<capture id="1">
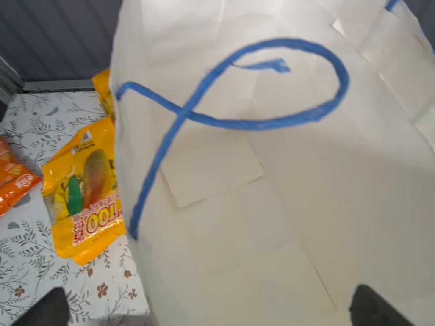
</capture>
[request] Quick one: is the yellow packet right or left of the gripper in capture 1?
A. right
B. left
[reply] B. left
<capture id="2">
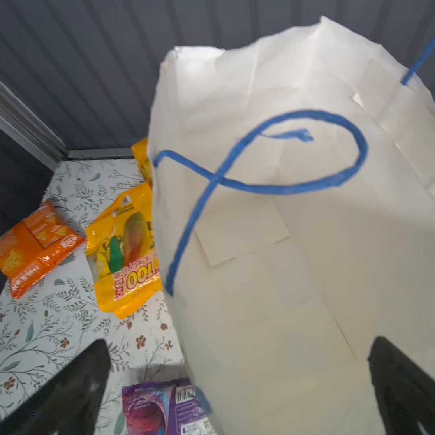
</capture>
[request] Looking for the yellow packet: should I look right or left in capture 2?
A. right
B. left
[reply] B. left
